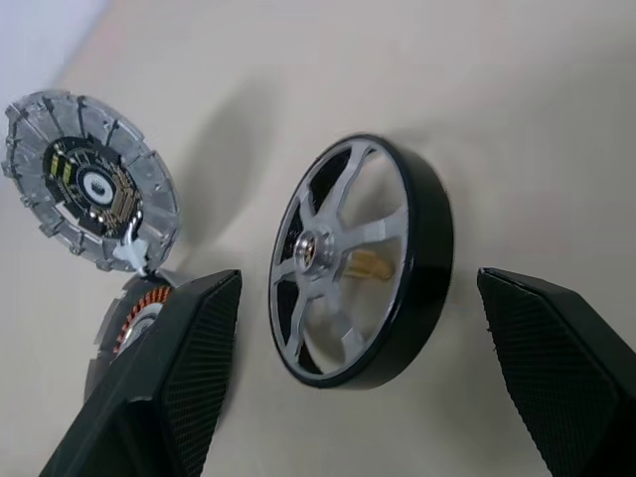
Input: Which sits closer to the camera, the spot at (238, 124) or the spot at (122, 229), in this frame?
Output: Looking at the spot at (238, 124) and the spot at (122, 229), the camera sits closer to the spot at (122, 229).
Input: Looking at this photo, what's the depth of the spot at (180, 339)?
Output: Relative to the camera, the spot at (180, 339) sits at a depth of 64 millimeters.
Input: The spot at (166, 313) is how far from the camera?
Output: The spot at (166, 313) lies at roughly 71 millimeters from the camera.
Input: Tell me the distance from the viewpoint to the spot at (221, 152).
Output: The spot at (221, 152) has a depth from the camera of 235 millimeters.
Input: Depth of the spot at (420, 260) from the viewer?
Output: The spot at (420, 260) appears at a camera distance of 94 millimeters.
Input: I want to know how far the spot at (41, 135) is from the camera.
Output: The spot at (41, 135) has a depth from the camera of 176 millimeters.
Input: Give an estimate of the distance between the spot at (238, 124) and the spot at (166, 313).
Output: In the real scene, the spot at (238, 124) and the spot at (166, 313) are separated by 180 millimeters, point to point.
